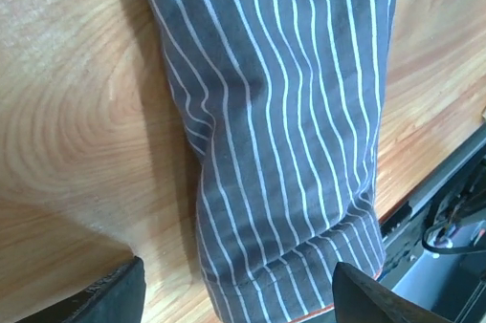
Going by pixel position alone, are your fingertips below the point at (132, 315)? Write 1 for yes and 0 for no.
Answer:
0.
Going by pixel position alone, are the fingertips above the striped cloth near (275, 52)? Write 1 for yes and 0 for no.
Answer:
0.
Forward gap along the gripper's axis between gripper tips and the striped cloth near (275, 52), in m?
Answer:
Depth-wise, along the approach, the striped cloth near (275, 52) lies in front of the fingers by 0.025 metres.
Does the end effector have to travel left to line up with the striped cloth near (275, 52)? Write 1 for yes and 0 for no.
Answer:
0
